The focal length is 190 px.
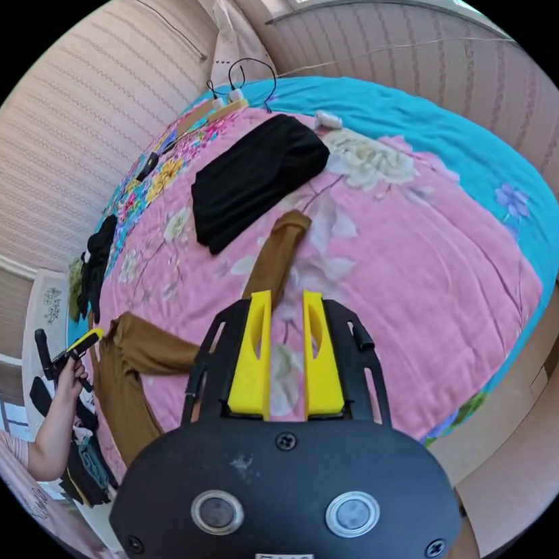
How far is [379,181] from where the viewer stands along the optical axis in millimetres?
227

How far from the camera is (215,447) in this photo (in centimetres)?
3.8

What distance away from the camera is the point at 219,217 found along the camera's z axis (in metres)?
0.32

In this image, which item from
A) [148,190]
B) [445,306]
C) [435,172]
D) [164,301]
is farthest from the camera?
[148,190]

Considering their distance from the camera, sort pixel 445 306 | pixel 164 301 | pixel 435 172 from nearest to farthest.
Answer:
1. pixel 445 306
2. pixel 435 172
3. pixel 164 301

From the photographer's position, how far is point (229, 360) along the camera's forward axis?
0.07 metres

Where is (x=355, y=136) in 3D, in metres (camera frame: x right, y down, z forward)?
(0.132, -0.261, 0.269)

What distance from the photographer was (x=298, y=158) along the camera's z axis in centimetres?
25.3

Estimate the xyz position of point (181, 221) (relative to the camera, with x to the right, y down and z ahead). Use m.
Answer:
(-0.232, -0.141, 0.408)

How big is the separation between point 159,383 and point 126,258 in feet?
1.48

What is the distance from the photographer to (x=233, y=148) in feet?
1.20

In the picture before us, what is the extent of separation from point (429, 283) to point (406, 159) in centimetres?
19.8

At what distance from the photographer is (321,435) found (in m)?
0.04

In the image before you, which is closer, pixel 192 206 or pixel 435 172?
pixel 435 172

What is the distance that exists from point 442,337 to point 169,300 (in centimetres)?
43.2

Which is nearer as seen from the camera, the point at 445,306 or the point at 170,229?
the point at 445,306

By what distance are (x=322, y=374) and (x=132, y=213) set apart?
91.8cm

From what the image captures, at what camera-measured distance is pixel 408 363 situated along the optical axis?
0.15 meters

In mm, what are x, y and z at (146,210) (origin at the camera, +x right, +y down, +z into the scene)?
(-470, -247, 553)

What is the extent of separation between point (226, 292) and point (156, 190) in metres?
0.59

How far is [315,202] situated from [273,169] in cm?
10.1

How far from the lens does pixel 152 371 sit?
0.30m

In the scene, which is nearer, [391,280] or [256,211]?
[391,280]
